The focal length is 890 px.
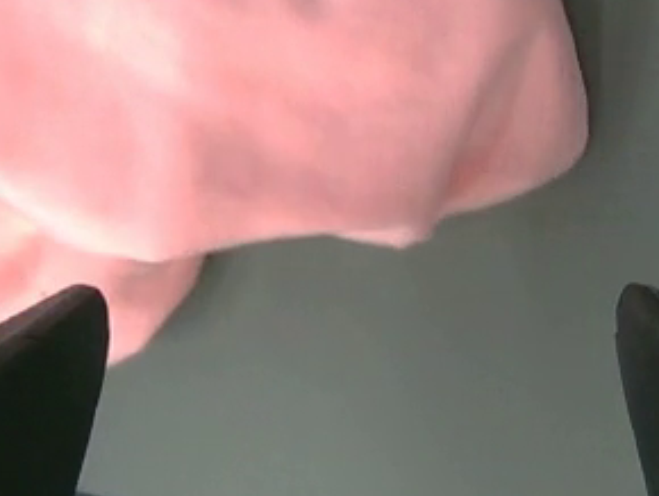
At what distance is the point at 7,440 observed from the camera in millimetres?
112

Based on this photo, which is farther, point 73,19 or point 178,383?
point 178,383

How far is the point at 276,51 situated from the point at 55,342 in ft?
0.360

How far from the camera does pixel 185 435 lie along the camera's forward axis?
34.3 centimetres

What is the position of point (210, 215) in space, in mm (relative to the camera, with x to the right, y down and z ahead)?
(-29, -8, 222)

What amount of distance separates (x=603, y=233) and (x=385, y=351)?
8.3cm

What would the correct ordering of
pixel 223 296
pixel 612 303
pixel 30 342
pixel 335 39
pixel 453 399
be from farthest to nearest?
1. pixel 223 296
2. pixel 453 399
3. pixel 612 303
4. pixel 335 39
5. pixel 30 342

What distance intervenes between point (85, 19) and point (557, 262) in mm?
147

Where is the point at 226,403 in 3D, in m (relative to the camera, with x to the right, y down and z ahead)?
(-0.037, 0.056, 0.331)

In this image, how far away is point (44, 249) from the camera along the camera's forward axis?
11.43 inches

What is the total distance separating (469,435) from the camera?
28.4cm

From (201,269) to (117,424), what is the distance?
79 millimetres

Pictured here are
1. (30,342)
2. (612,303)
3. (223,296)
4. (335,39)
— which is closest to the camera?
(30,342)

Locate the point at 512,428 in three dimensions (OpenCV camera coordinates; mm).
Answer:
(57, 55, 277)

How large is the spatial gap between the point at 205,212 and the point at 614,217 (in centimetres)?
11.5

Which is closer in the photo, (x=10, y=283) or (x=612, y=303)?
(x=612, y=303)

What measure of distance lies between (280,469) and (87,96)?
0.527 feet

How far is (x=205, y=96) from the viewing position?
21.6 cm

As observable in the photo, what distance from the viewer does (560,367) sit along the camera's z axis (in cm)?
26.5

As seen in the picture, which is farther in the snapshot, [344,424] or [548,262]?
[344,424]

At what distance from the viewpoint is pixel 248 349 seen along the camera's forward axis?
32.2cm

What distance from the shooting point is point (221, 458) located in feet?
1.105

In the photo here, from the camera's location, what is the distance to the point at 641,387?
136 millimetres
